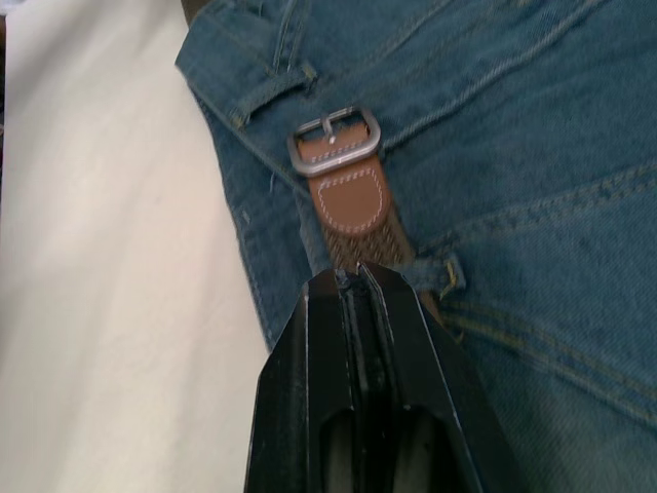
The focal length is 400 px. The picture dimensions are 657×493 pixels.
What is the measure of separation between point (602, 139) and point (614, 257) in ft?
0.139

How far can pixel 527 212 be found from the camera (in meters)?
0.121

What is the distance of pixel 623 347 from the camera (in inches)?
3.85

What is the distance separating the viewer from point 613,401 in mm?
94

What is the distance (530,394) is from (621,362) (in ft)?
0.075

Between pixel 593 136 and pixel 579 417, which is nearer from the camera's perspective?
pixel 579 417

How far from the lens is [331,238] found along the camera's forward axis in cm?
13.1

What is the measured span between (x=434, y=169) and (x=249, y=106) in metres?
0.098

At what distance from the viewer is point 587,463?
9.2 cm

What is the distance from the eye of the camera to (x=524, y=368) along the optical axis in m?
0.104

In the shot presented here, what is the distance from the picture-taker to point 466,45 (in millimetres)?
164

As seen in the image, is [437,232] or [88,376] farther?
[88,376]

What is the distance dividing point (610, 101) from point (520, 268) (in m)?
0.072

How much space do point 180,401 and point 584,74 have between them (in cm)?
20.6

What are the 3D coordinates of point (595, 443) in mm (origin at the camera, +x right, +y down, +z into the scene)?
(64, 47, 93)

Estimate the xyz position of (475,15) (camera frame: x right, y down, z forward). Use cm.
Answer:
(6.4, -9.8, 17.1)

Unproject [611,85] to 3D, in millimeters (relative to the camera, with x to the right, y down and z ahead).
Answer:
(100, -55, 138)

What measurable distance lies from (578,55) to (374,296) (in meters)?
0.137

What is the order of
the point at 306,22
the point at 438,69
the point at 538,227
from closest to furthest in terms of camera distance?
the point at 538,227 → the point at 438,69 → the point at 306,22

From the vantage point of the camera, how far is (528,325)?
10.6 centimetres

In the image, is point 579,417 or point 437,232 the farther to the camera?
point 437,232

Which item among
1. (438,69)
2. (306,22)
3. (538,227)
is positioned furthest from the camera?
(306,22)

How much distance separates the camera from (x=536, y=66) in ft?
0.485
